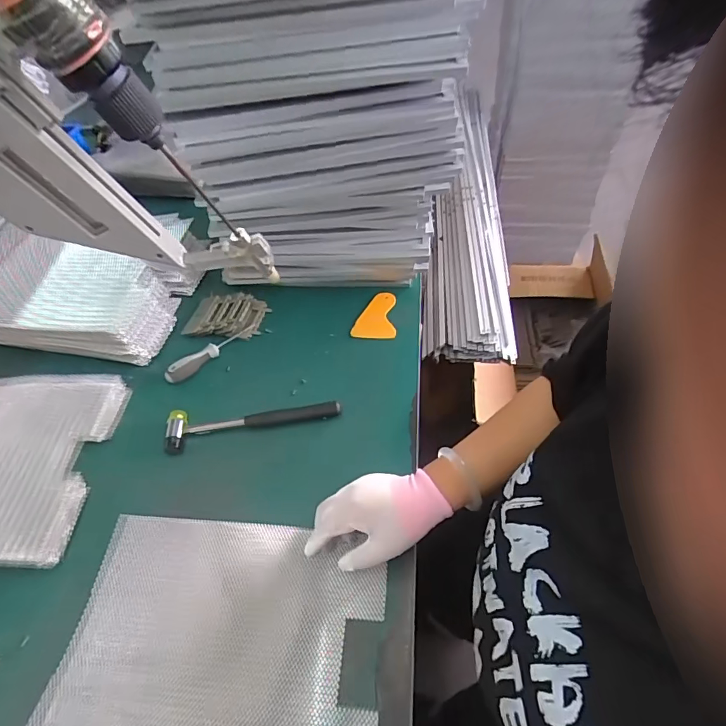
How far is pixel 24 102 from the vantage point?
0.217 m

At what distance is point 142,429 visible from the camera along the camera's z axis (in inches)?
25.28

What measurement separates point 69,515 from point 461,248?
720mm

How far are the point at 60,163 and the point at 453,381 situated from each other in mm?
1120

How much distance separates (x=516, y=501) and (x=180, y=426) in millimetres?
470

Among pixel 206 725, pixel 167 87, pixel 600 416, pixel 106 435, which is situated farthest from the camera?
pixel 106 435

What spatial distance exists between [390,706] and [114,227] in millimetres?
479

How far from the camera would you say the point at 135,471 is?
1.977 feet

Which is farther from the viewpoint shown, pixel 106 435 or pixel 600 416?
pixel 106 435

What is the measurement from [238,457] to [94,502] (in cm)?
18.6

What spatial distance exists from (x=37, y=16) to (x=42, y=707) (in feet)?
1.898

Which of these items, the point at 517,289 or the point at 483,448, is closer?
the point at 483,448

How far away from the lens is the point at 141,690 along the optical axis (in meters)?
0.456

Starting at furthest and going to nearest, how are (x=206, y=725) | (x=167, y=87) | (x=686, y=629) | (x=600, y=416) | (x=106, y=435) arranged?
(x=106, y=435) > (x=167, y=87) > (x=206, y=725) > (x=600, y=416) > (x=686, y=629)

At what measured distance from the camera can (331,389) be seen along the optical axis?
0.668 meters

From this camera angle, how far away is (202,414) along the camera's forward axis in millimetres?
642

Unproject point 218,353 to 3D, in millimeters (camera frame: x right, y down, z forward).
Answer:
(-231, -15, 711)

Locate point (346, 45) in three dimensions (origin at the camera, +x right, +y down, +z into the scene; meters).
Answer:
(-0.018, -0.331, 0.464)

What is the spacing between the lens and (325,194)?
2.022ft

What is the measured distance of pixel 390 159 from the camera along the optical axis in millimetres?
577

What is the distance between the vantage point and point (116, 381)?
2.252 feet

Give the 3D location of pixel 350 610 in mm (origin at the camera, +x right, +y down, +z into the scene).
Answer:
(-14, 268, 481)

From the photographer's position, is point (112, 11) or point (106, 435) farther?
point (106, 435)
